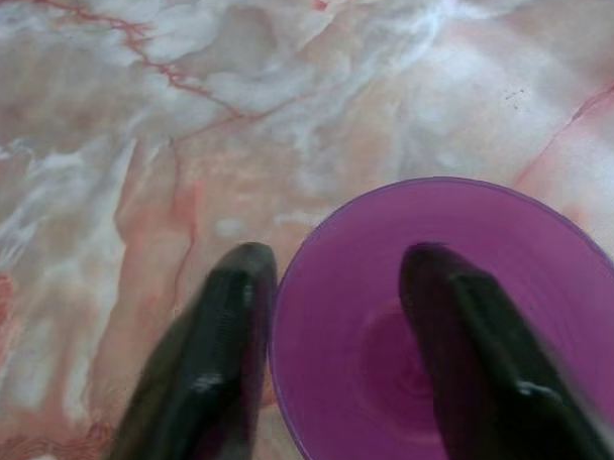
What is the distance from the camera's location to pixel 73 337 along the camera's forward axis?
202 millimetres

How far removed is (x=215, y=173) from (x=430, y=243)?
151mm

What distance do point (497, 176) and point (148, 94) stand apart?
21.4 cm

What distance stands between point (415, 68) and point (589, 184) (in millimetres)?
102

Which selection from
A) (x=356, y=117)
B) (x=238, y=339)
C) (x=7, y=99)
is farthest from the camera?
(x=7, y=99)

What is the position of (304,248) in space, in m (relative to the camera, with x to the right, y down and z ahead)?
(-0.001, 0.005, 0.101)

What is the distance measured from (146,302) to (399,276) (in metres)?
0.142

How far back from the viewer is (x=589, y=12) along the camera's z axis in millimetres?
209

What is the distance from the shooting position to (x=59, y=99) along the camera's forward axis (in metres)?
0.289

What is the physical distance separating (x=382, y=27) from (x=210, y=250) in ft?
0.529

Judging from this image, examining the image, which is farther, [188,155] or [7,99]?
[7,99]

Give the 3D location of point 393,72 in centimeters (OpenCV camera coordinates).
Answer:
(4.7, -8.6, 22.4)

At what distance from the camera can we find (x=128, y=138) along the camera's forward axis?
0.253 meters

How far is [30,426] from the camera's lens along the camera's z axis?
189 millimetres

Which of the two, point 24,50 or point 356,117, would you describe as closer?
point 356,117

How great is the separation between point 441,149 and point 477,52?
63mm

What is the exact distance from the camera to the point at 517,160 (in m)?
0.185

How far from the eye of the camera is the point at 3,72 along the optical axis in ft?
1.061

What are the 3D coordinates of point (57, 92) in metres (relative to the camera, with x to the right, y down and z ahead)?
(-0.178, -0.098, 0.293)

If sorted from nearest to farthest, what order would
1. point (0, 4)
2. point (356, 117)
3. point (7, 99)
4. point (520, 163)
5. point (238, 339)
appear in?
1. point (238, 339)
2. point (520, 163)
3. point (356, 117)
4. point (7, 99)
5. point (0, 4)

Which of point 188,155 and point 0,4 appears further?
point 0,4

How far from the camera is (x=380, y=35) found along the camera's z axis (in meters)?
0.237

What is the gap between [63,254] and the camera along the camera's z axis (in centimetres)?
22.6
